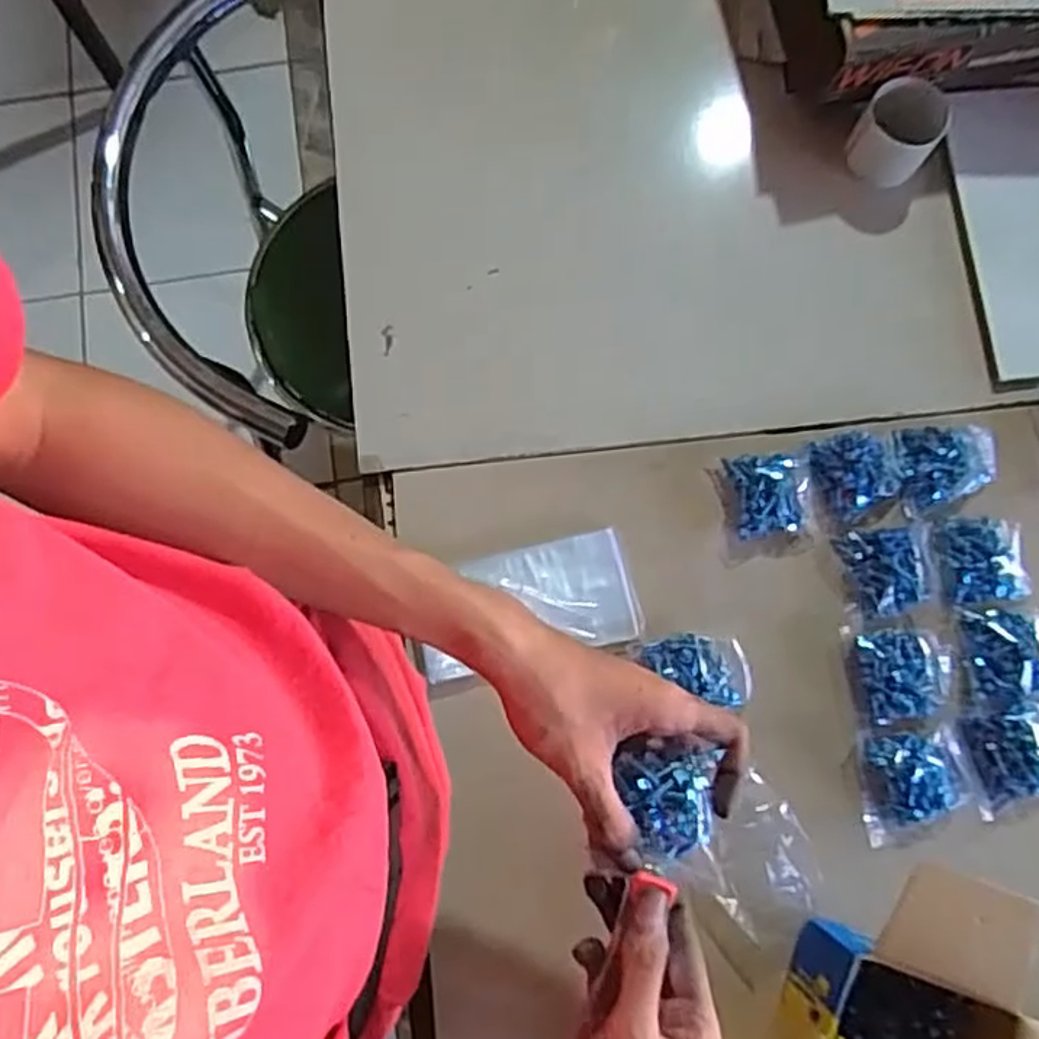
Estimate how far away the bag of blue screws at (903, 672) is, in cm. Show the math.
Edge pixels: (846, 677), (950, 677)
Real size ≈ 7.3 cm
Size in the image = 950 - 846 = 104 px
Focal length ≈ 860 px
Depth = focal length · real size / size in the image = 860 · 7.3 / 104 = 60.4 cm
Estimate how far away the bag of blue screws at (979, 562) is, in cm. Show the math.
Edge pixels: (931, 550), (1022, 551)
Real size ≈ 6.5 cm
Size in the image = √((1022 - 931)² + (551 - 550)²) = 91 px
Depth = focal length · real size / size in the image = 860 · 6.5 / 91 = 61.4 cm
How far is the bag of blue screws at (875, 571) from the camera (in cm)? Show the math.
Edge pixels: (840, 572), (929, 573)
Real size ≈ 6.4 cm
Size in the image = √((929 - 840)² + (573 - 572)²) = 89 px
Depth = focal length · real size / size in the image = 860 · 6.4 / 89 = 61.8 cm
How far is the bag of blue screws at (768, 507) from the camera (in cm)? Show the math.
Edge pixels: (742, 455), (742, 562)
Real size ≈ 7.9 cm
Size in the image = 562 - 455 = 107 px
Depth = focal length · real size / size in the image = 860 · 7.9 / 107 = 63.5 cm
